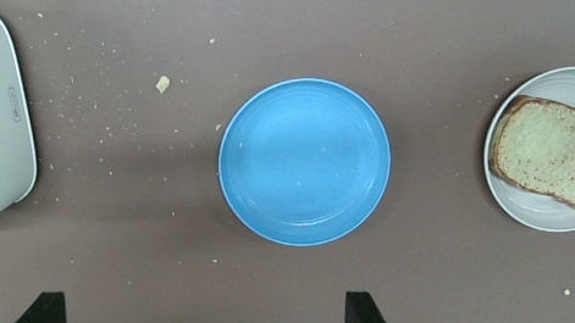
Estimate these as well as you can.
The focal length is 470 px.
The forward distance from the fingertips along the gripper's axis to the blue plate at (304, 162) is 399 mm.
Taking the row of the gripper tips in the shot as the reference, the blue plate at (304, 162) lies above it.
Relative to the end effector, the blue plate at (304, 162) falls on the right.
